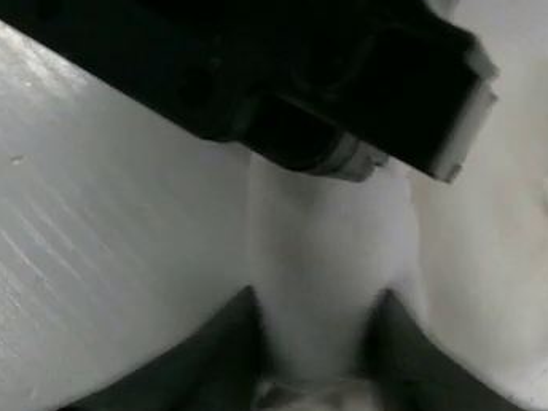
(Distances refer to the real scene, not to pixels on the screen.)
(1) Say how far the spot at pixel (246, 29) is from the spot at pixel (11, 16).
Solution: About 30 millimetres.
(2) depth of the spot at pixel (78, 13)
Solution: About 65 millimetres.
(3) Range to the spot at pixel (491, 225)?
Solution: About 167 millimetres.
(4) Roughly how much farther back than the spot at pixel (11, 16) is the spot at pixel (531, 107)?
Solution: About 103 millimetres.
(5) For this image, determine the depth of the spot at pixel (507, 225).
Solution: About 167 millimetres.
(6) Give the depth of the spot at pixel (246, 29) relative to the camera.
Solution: About 56 millimetres.
